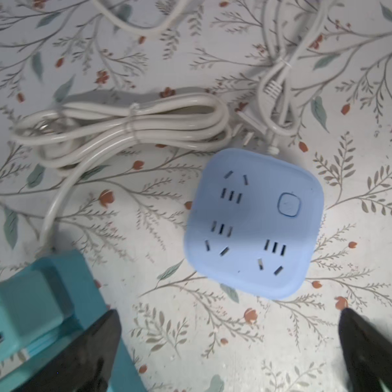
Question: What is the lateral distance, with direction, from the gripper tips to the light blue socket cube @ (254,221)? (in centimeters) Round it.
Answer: Best guess: 2 centimeters right.

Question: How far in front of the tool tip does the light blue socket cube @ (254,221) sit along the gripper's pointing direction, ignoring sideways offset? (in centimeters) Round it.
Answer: About 8 centimeters, forward only.

